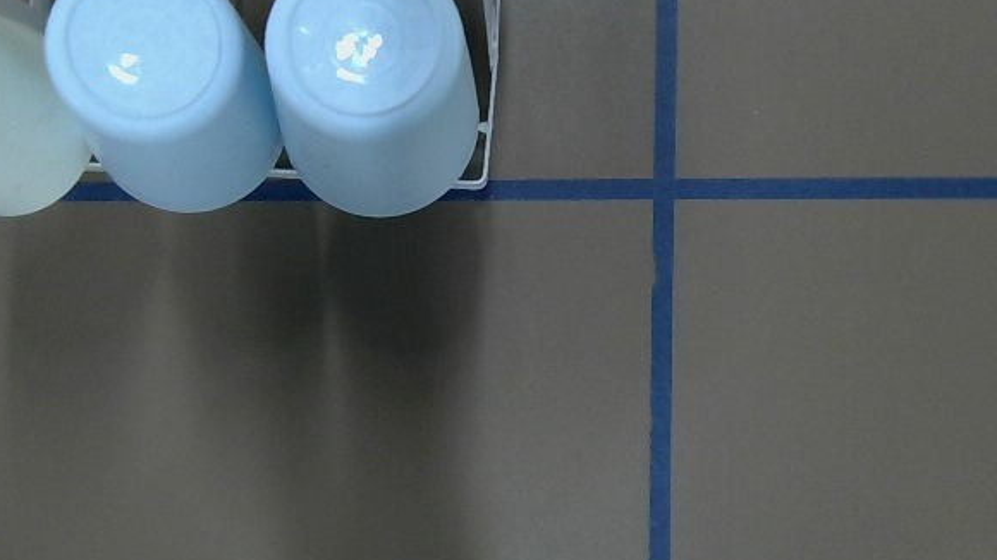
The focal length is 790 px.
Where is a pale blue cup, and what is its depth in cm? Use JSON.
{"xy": [155, 60], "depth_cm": 23.6}
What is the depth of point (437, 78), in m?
0.229
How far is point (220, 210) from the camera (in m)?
0.391
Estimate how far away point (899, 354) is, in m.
0.366
